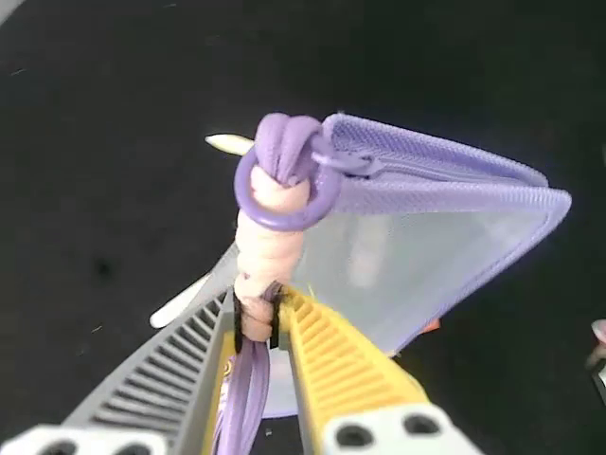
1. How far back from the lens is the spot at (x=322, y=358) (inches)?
About 3.7 inches
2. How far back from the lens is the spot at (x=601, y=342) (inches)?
About 10.3 inches
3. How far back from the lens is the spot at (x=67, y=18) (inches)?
About 12.5 inches
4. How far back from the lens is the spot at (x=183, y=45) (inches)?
About 12.0 inches
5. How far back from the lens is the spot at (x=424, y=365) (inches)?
About 10.9 inches
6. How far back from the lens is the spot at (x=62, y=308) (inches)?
About 12.4 inches
